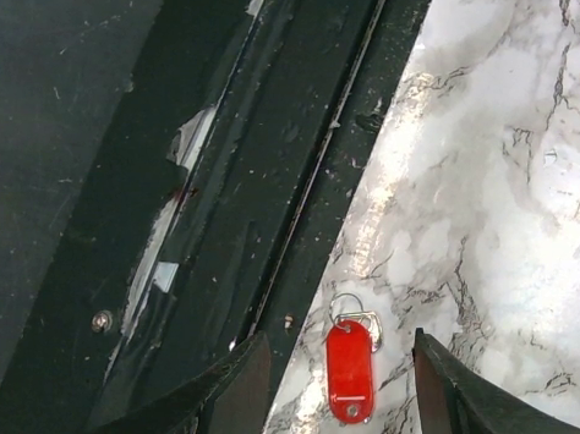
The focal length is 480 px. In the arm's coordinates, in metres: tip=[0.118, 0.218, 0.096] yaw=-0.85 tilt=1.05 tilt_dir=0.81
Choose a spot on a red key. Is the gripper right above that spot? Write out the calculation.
Red key: at (349, 346)
Going straight down, the gripper lands at: (373, 352)
Error right in the image ≈ -0.012 m
Error up in the image ≈ 0.003 m
Image right, in the arm's axes = (cos(yaw), sin(yaw)) = (cos(-0.85), sin(-0.85)) = (0.660, -0.751)
Image up, in the arm's axes = (-sin(yaw), cos(yaw)) = (0.751, 0.660)
Move = error right × image right + error up × image up = -0.012 × (0.660, -0.751) + 0.003 × (0.751, 0.660) = (-0.006, 0.011) m
New position = tip + move = (0.118, 0.218) + (-0.006, 0.011) = (0.112, 0.229) m
Length of the move = √((-0.006)² + 0.011²) = 0.013 m
Lined up (within 0.02 m)? 0.013 < 0.02, so yes
